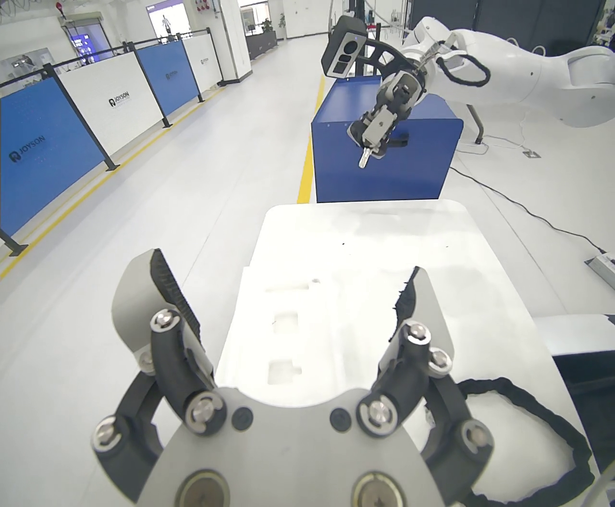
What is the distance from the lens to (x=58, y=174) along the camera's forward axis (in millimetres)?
2277

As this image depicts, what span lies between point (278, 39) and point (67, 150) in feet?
21.231

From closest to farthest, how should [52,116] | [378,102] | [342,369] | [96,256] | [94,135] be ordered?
[378,102]
[342,369]
[96,256]
[52,116]
[94,135]

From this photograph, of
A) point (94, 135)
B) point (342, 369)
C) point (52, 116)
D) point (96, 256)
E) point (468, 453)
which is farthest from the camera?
point (94, 135)

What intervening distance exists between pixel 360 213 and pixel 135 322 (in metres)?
0.684

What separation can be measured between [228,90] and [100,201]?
13.577 ft

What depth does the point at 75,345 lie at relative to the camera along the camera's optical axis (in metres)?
1.182

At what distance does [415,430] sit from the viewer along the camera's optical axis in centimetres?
32.3

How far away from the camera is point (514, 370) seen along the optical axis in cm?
35.6

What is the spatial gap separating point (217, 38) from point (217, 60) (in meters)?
0.405

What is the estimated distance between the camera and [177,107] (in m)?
3.915

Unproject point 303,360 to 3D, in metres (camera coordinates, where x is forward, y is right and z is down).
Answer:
(0.389, 0.016, 0.175)

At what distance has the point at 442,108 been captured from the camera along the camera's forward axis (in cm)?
62.8

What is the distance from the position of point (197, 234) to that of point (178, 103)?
3651 millimetres

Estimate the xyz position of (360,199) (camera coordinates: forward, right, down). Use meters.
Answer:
(0.805, 0.231, -0.203)

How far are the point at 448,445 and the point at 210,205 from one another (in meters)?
2.081

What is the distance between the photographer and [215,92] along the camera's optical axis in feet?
16.160

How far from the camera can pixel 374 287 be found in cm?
51.0

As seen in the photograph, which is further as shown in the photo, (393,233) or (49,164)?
(49,164)

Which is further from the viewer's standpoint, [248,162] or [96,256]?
[248,162]

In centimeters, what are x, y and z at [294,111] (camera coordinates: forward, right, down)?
(332.0, 0.8, -215.6)

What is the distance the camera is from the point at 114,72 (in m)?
2.724

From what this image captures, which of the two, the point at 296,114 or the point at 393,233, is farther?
the point at 296,114
